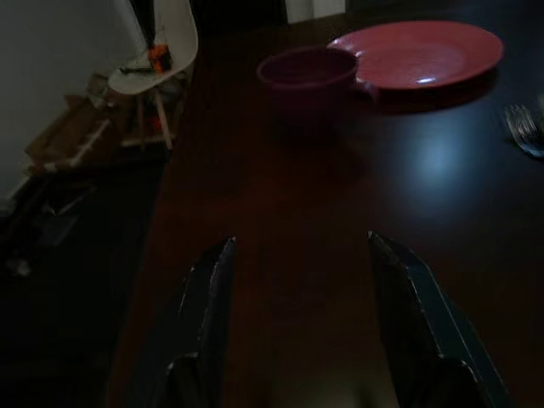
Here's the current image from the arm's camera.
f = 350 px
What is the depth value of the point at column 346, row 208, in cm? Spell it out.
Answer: twenty-seven centimetres
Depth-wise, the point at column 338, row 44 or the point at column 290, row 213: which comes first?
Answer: the point at column 290, row 213
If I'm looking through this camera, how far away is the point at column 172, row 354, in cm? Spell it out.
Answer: seven centimetres
